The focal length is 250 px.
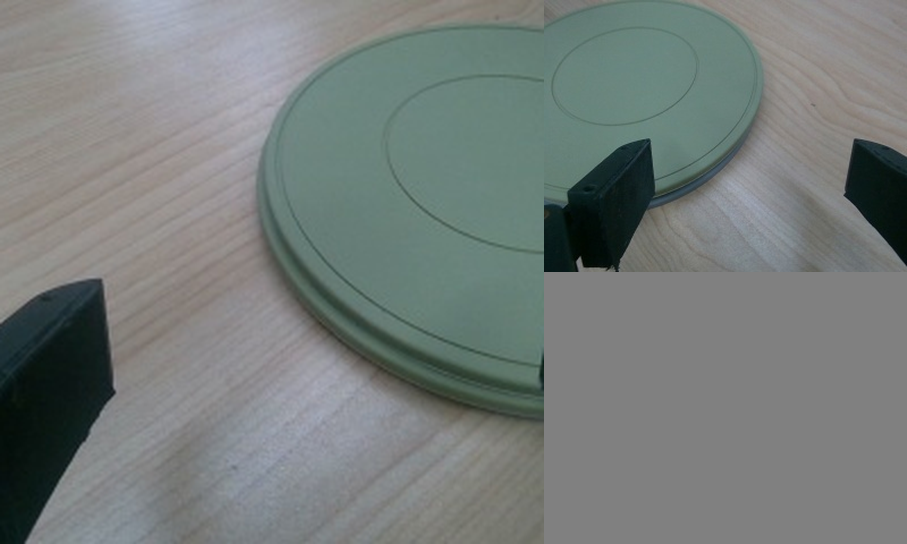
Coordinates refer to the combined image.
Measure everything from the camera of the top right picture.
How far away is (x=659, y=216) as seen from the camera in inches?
4.64

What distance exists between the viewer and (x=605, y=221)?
61 mm

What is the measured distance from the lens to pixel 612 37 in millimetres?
169

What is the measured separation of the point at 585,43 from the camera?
0.165 metres

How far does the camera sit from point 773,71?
0.171m

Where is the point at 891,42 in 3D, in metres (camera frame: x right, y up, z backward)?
(0.132, 0.074, -0.191)

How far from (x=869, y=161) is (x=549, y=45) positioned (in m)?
0.197

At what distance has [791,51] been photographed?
18.3 cm

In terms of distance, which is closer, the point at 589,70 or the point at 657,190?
the point at 657,190

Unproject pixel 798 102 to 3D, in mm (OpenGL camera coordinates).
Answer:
(47, 21, -156)

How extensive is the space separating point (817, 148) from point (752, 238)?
62 millimetres

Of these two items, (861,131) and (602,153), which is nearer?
(602,153)

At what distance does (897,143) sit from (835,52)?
8.1cm

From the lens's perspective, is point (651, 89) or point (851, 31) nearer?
point (651, 89)

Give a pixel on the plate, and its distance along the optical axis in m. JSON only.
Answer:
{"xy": [619, 95], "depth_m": 0.143}

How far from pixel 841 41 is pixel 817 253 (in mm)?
159

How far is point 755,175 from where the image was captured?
0.129 m

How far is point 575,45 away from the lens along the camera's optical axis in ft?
0.540
